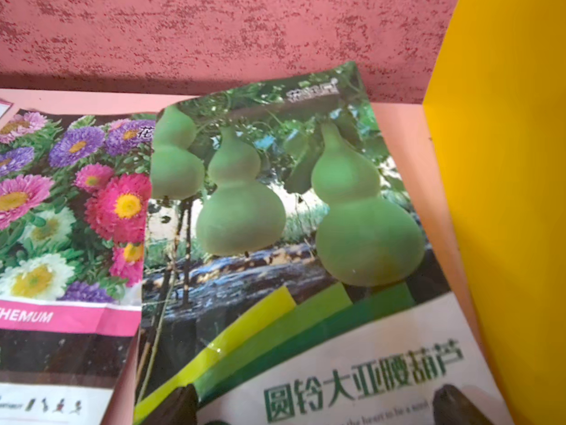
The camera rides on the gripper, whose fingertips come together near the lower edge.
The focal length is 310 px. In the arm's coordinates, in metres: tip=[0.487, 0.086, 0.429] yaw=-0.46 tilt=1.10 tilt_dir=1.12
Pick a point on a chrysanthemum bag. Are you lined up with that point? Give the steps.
Chrysanthemum bag: at (21, 228)
Spot straight below the gripper: (312, 406)
Error right in the picture ~ -0.129 m
Error up in the picture ~ 0.064 m
Picture right, in the arm's axes = (cos(yaw), sin(yaw)) = (cos(-0.46), sin(-0.46)) = (0.896, -0.444)
Picture up, in the arm's axes = (-sin(yaw), cos(yaw)) = (0.444, 0.896)
Move = error right * picture right + error up * picture up = -0.129 * (0.896, -0.444) + 0.064 * (0.444, 0.896) = (-0.087, 0.115) m
Goal = tip + move = (0.487, 0.086) + (-0.087, 0.115) = (0.400, 0.201) m
Distance to move = sqrt((-0.087)**2 + 0.115**2) = 0.144 m
Lined up (within 0.02 m)? 0.144 >= 0.02, so no
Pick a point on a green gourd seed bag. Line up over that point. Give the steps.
Green gourd seed bag: at (305, 228)
Spot straight below the gripper: (312, 406)
Error right in the picture ~ -0.004 m
Error up in the picture ~ 0.062 m
Picture right, in the arm's axes = (cos(yaw), sin(yaw)) = (cos(-0.46), sin(-0.46)) = (0.896, -0.444)
Picture up, in the arm's axes = (-sin(yaw), cos(yaw)) = (0.444, 0.896)
Move = error right * picture right + error up * picture up = -0.004 * (0.896, -0.444) + 0.062 * (0.444, 0.896) = (0.024, 0.057) m
Goal = tip + move = (0.487, 0.086) + (0.024, 0.057) = (0.511, 0.143) m
Distance to move = sqrt(0.024**2 + 0.057**2) = 0.062 m
Lined up before the move (within 0.02 m)? 0.062 >= 0.02, so no
